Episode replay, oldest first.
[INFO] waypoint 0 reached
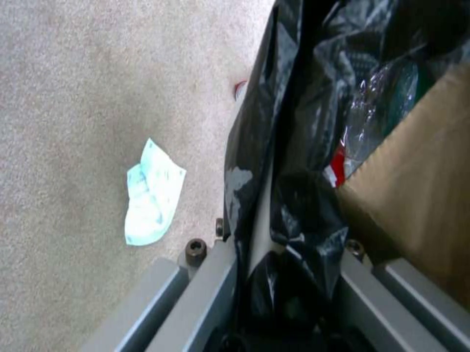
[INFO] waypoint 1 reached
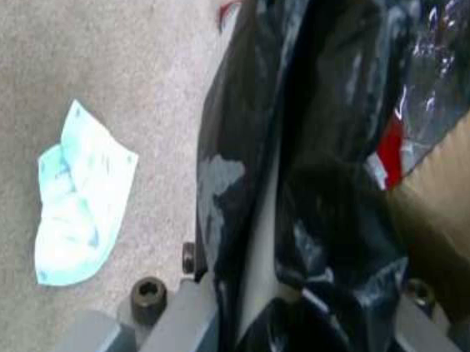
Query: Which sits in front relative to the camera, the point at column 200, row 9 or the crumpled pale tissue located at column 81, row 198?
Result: Going with the crumpled pale tissue located at column 81, row 198.
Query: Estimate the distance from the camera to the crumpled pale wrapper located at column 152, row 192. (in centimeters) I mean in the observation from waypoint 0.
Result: 39.5 centimetres or so.
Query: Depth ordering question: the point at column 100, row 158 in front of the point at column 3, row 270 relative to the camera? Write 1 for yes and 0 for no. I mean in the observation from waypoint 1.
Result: 0
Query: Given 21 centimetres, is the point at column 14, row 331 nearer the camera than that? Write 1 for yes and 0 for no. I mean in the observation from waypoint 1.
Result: 0
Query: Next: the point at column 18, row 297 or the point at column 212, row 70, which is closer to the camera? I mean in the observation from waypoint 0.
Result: That's the point at column 18, row 297.
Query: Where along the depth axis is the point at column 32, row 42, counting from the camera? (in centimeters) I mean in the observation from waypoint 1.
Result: Maybe 35.4 centimetres.
